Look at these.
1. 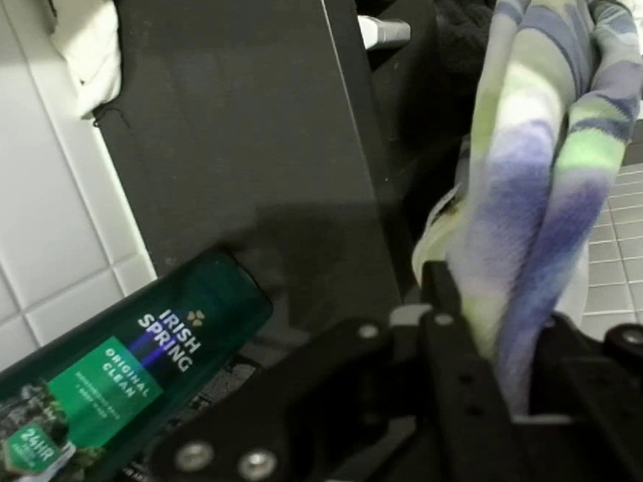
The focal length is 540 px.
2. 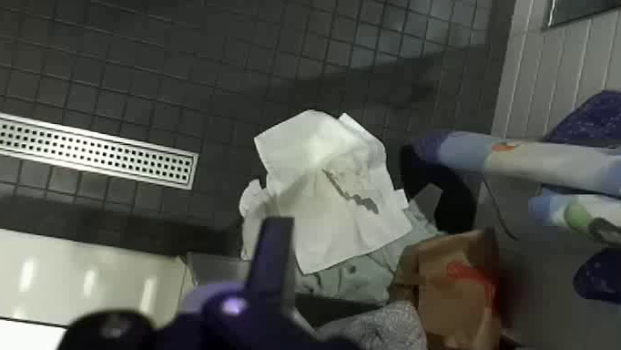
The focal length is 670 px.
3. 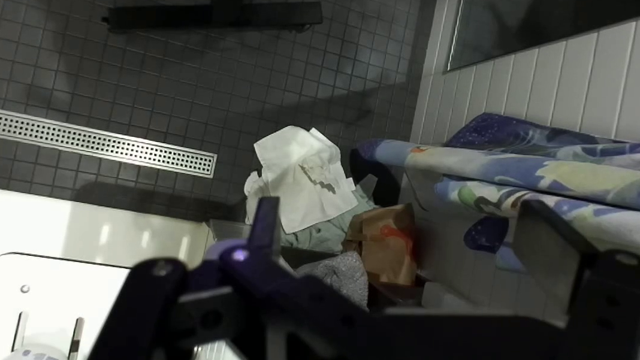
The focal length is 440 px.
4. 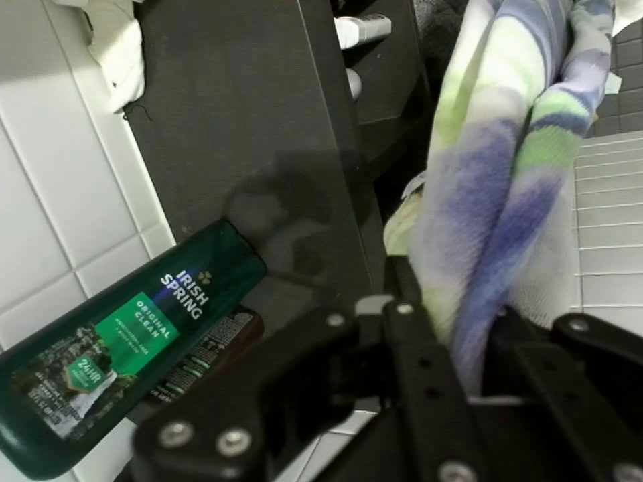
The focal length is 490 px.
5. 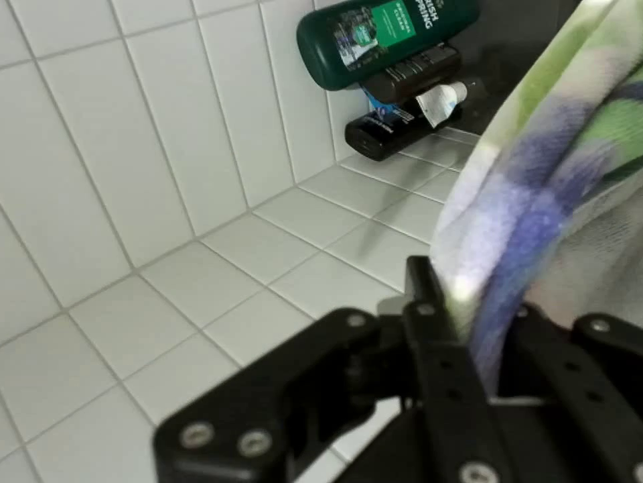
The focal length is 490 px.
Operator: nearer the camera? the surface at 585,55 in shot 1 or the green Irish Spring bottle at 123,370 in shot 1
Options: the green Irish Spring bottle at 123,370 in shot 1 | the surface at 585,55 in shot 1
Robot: the surface at 585,55 in shot 1
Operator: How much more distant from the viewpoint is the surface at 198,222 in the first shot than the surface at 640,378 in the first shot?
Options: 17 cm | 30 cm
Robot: 30 cm
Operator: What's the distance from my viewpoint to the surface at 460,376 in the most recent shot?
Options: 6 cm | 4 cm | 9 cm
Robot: 9 cm
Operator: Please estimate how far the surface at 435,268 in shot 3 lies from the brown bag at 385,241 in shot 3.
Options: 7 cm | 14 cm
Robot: 14 cm
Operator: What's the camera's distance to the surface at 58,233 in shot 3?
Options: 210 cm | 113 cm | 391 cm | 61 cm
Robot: 113 cm
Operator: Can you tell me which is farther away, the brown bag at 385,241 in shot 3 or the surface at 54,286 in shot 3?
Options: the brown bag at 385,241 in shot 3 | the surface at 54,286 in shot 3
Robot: the brown bag at 385,241 in shot 3
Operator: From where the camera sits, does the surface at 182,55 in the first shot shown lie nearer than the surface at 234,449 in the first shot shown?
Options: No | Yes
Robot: No
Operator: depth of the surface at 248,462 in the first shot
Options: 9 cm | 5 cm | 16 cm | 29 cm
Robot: 9 cm
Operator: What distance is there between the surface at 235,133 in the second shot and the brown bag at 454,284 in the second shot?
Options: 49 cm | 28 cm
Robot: 49 cm
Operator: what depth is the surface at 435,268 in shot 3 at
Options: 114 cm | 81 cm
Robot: 114 cm
